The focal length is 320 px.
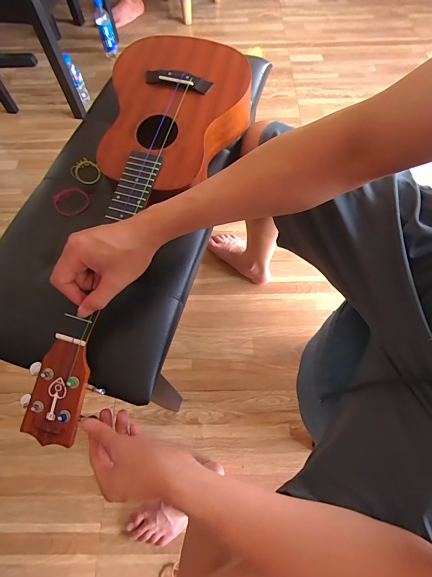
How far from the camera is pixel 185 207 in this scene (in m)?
0.340

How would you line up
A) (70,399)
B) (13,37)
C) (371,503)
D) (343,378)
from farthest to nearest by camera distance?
(13,37) → (343,378) → (70,399) → (371,503)

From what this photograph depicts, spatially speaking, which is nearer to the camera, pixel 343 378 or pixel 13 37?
pixel 343 378

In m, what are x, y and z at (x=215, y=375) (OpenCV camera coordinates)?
(-0.002, 0.236, 0.864)

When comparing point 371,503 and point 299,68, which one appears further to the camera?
point 299,68

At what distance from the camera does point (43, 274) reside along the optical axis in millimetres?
450

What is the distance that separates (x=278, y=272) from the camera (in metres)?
1.000

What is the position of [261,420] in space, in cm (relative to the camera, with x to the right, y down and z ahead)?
(11.5, 33.7, 81.2)

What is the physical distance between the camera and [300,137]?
1.071ft

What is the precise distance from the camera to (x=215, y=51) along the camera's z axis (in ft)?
1.604

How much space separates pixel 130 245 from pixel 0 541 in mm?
855

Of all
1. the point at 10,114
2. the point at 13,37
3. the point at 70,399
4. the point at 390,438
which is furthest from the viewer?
the point at 13,37

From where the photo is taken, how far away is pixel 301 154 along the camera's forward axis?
12.76 inches

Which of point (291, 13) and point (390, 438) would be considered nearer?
point (390, 438)

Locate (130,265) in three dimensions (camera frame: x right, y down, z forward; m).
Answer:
(-0.093, -0.024, 0.343)

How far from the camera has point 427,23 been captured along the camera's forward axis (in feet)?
5.636

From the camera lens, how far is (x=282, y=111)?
134.5 cm

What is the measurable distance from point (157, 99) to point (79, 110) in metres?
1.130

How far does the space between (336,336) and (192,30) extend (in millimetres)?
1887

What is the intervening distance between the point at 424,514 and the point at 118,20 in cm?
231.6

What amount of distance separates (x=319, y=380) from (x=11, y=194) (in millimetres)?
1307

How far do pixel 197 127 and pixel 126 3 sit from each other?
186.8cm

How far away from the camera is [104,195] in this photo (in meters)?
0.500
